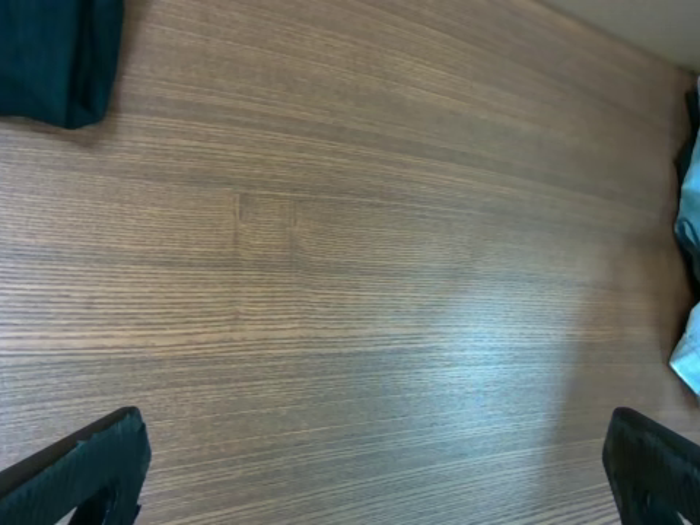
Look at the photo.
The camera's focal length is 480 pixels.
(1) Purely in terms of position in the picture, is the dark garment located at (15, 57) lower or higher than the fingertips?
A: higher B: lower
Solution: A
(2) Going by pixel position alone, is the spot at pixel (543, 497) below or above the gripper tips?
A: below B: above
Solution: A
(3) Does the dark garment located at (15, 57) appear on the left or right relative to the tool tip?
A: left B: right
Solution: A
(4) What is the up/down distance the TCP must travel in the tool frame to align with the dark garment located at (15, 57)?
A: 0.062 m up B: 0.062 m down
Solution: A
